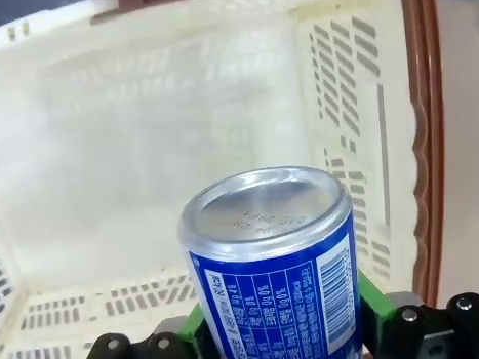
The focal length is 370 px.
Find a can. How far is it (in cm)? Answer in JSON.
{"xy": [275, 275], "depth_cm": 9.2}
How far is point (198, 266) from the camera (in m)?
0.10
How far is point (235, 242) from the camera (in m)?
0.09
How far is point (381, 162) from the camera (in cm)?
24.0
